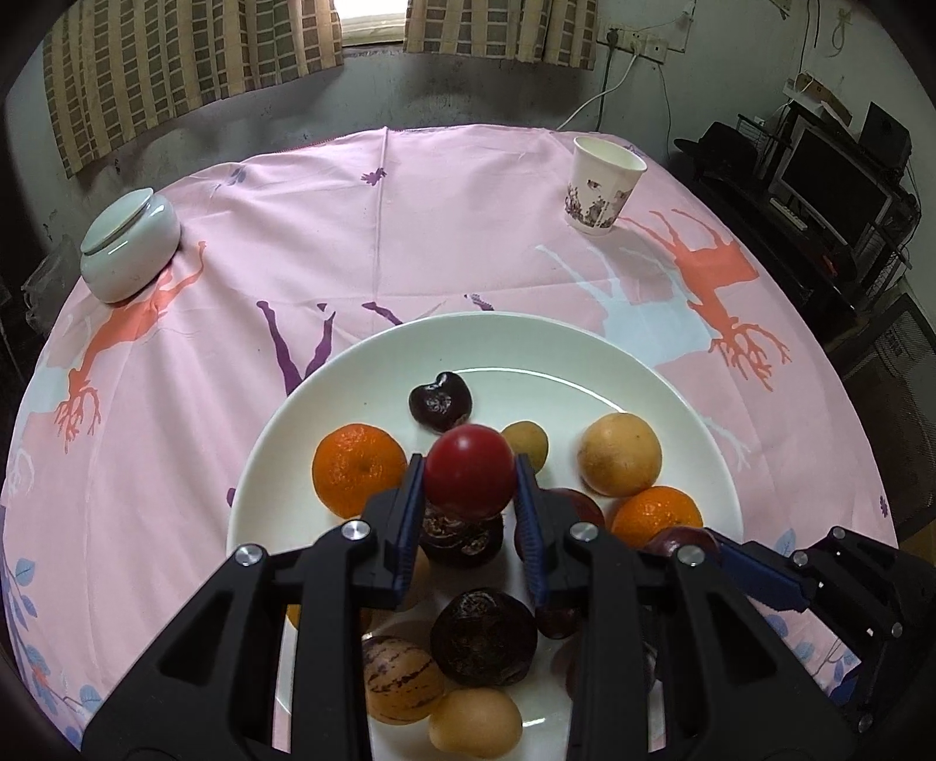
- the red tomato near (469, 476) aperture needed (centimeters): 2.8
- nearest pick (the white oval plate, the paper cup): white oval plate
- the white oval plate near (550, 373) to the red tomato near (469, 476) dist (centimeters): 11.8
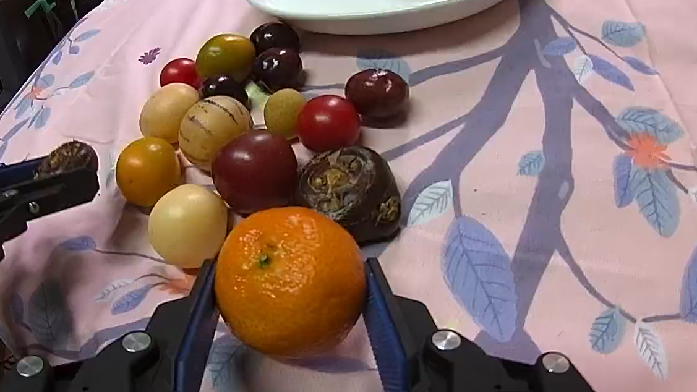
- the small orange mandarin near (289, 269) aperture needed (centimeters): 4.2
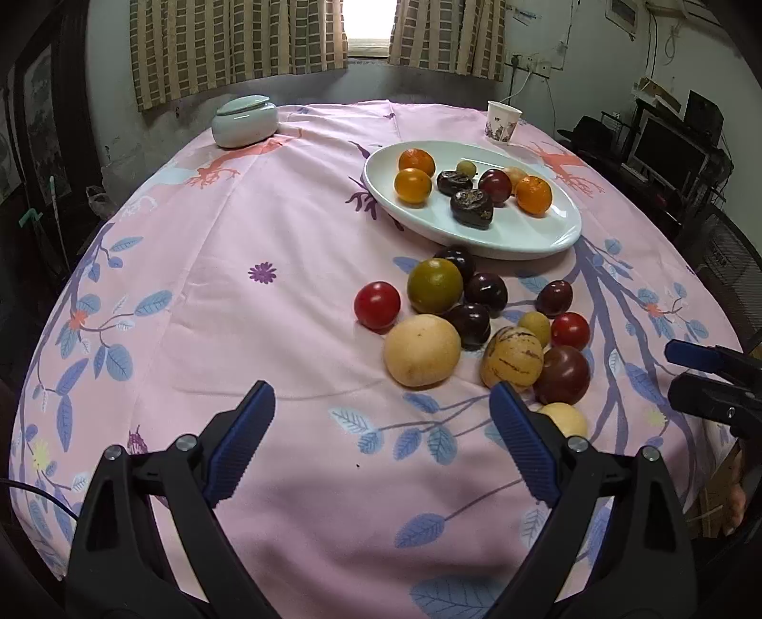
- the pale yellow round fruit near (422, 349) aperture needed (centimeters): 4.6
